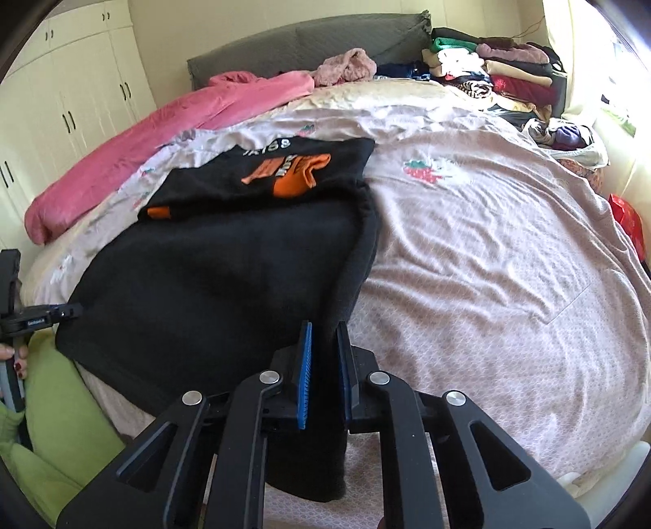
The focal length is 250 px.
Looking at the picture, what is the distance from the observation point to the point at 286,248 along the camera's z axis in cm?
21.6

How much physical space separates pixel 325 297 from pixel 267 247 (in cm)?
8.0

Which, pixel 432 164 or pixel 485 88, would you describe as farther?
pixel 485 88

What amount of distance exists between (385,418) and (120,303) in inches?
11.22

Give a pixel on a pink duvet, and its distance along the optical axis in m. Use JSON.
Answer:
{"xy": [142, 147], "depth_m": 0.743}

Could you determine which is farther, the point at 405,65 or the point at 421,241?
the point at 405,65

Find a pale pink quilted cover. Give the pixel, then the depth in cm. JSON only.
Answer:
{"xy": [488, 252], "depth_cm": 18.6}

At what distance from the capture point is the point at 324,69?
1.28 m

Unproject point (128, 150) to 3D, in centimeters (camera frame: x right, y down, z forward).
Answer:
(-84.7, -50.7, 75.1)

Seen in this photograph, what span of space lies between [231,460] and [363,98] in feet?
3.46

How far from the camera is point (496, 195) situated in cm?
23.8

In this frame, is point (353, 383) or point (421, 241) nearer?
point (353, 383)

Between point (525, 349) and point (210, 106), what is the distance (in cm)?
119.2

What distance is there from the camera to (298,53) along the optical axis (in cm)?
146.9

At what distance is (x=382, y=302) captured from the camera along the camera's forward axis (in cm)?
17.6

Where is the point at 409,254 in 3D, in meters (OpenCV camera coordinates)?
(0.070, -0.010, 0.195)

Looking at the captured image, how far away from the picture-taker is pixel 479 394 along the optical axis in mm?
114

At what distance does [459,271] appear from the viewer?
6.97 inches

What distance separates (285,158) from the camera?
35.2 cm
